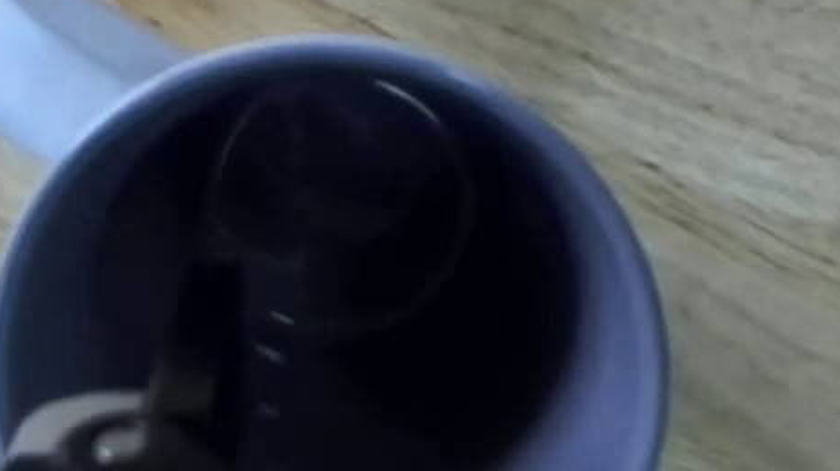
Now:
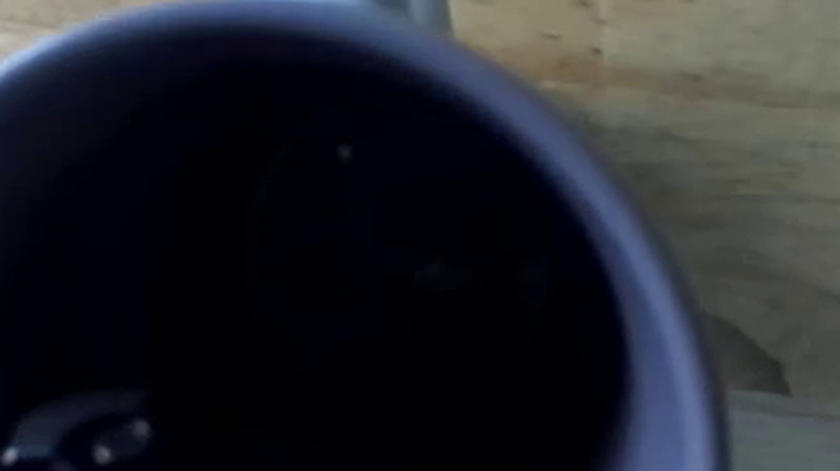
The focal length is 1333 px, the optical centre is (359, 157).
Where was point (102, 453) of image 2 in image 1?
on the gripper
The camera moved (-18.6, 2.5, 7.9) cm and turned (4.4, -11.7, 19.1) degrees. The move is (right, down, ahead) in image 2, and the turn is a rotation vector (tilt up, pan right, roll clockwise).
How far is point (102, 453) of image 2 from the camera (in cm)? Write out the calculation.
Same point in image 1: it moves with the camera, so can't triangulate
Depth ≈ 11.3 cm
